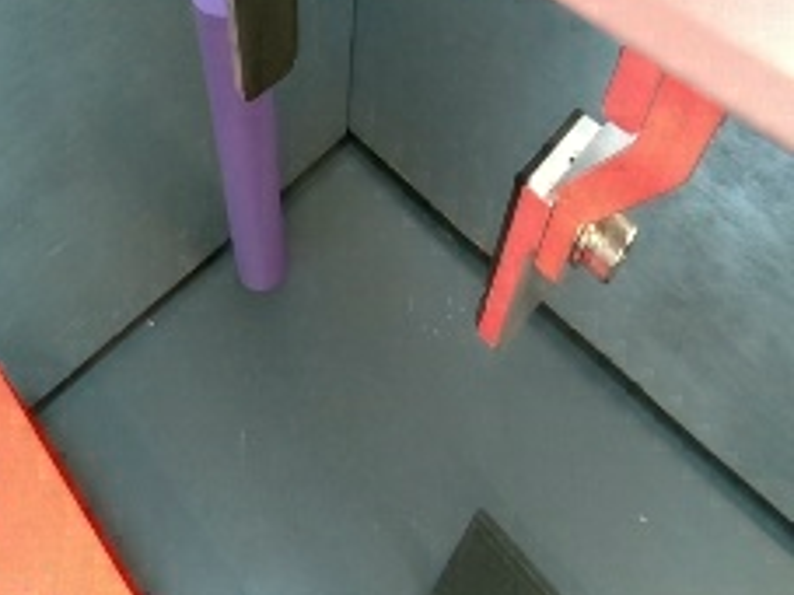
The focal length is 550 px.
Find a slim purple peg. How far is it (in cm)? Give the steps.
Position in the image: (250, 145)
Edges: (213, 134), (275, 124)
Apparent size = √((275 - 213)² + (134 - 124)²) = 63 px
Actual size ≈ 3.3 cm
Distance = focal length × actual size / apparent size = 550 × 3.3 / 63 = 28.8 cm
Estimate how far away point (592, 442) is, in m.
0.308
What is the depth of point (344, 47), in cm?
40.8
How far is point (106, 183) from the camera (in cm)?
32.6
